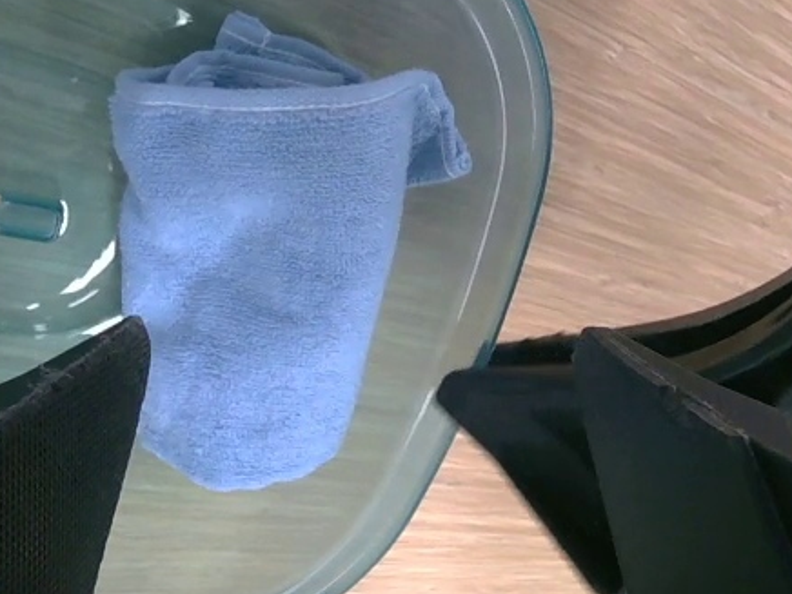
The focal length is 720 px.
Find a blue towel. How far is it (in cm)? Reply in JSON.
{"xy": [271, 162], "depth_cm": 20.1}
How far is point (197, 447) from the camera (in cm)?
22.7
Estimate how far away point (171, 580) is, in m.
0.321
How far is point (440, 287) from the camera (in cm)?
31.9
